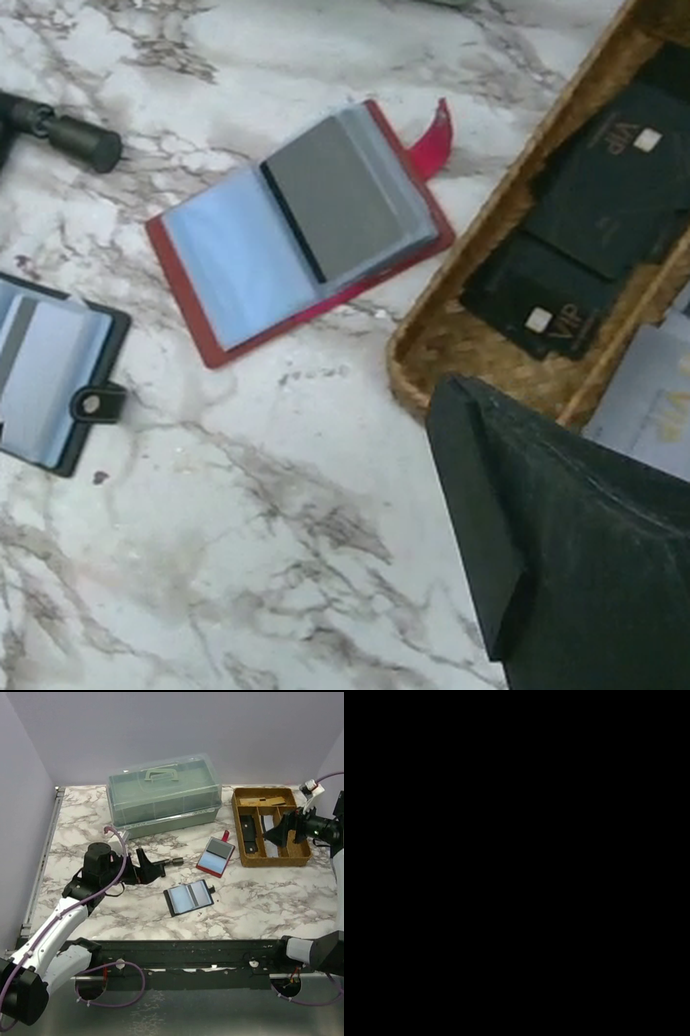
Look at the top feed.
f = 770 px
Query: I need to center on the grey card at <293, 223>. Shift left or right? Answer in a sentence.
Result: With respect to the fingers, the grey card at <293, 223> is located on the right.
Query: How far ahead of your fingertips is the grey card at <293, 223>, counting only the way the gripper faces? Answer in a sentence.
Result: Projected onto the approach axis, the distance from the fingertips to the grey card at <293, 223> comes to 23.3 cm.
